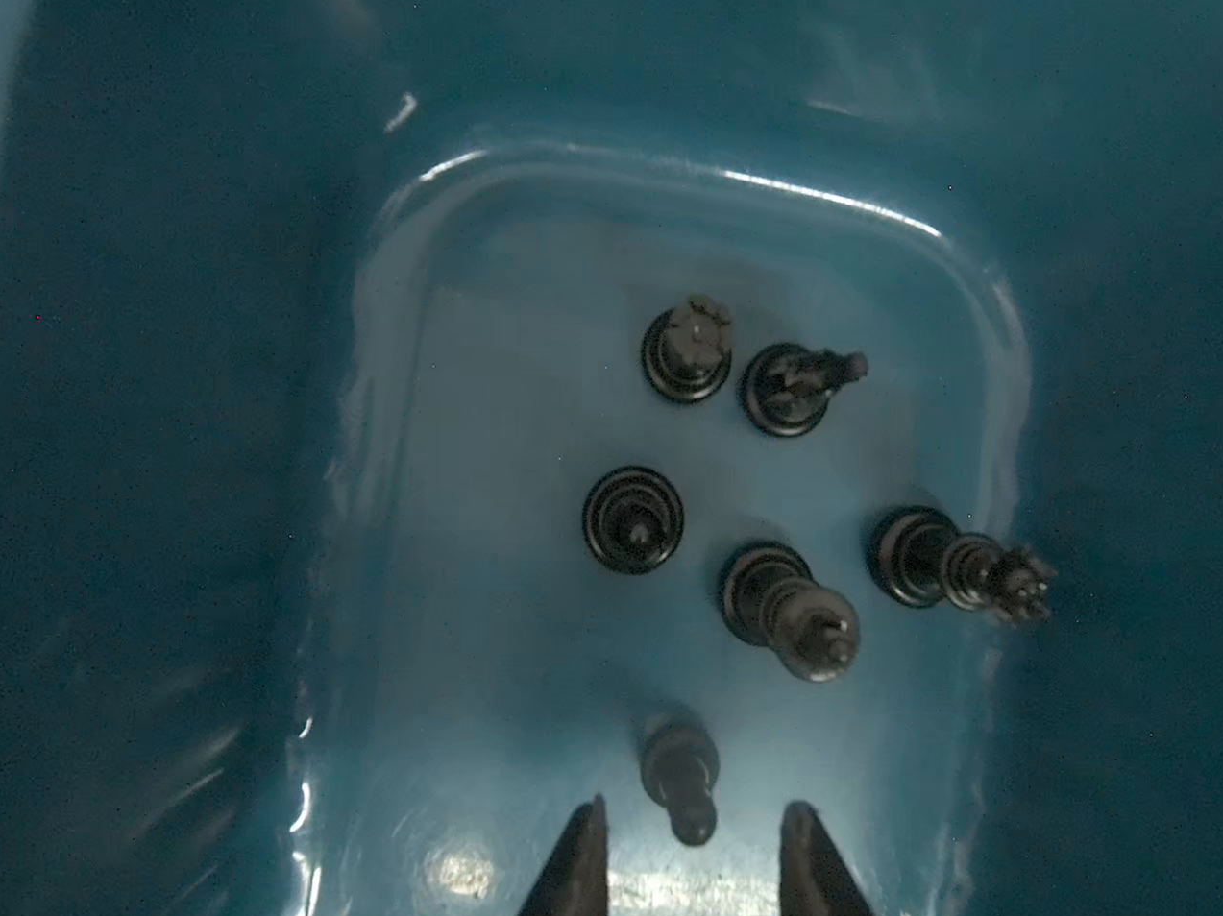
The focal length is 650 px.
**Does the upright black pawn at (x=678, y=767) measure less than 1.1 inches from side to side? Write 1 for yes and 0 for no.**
1

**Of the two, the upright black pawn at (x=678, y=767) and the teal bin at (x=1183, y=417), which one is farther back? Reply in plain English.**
The upright black pawn.

